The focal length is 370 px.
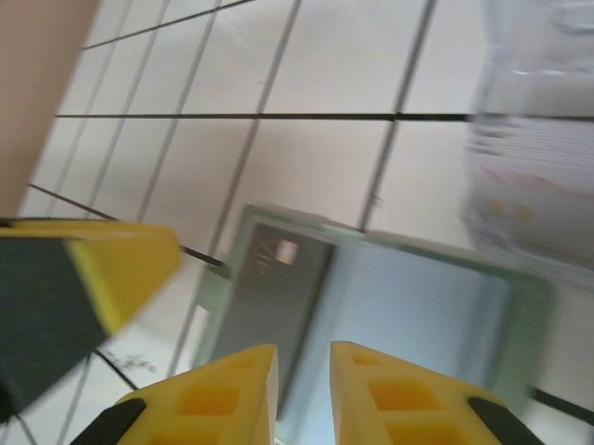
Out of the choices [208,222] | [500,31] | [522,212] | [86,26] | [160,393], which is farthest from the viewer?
[86,26]

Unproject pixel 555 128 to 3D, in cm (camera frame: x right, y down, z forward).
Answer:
(6.1, -2.3, 8.6)

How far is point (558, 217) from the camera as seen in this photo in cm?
10.3

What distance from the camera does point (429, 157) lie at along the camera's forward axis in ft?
0.540

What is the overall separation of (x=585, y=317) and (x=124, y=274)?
154 millimetres

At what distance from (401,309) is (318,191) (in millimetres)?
76

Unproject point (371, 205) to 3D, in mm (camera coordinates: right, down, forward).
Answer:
(36, -10, 176)

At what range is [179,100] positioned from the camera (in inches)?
12.19

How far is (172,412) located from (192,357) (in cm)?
17.4

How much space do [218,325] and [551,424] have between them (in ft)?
0.530

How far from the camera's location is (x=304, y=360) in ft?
0.549

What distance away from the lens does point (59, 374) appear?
0.116 meters

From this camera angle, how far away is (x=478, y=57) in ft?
0.533

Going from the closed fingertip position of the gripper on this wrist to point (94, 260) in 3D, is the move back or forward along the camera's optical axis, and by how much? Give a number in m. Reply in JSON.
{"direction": "forward", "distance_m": 0.024}

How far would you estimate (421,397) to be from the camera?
69 millimetres

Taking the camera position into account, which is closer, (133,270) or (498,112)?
(133,270)

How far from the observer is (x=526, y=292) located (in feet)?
0.424

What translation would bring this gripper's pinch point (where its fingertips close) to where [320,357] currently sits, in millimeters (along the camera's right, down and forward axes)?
(9, 24, 70)

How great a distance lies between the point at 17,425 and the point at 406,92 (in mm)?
429

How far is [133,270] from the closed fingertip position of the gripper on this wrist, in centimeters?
7.1

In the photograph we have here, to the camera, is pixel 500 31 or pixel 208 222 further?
pixel 208 222

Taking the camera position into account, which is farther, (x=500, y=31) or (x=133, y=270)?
(x=500, y=31)

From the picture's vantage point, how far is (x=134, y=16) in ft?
1.386

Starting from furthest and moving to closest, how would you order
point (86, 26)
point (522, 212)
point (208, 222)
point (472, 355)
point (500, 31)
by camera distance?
point (86, 26)
point (208, 222)
point (500, 31)
point (472, 355)
point (522, 212)

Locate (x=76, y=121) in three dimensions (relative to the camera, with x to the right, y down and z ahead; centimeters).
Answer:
(-27.1, -12.9, 44.7)

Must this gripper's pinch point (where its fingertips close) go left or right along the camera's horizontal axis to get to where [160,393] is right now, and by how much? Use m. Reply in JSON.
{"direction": "left", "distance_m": 0.027}

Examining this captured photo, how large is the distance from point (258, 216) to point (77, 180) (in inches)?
11.24
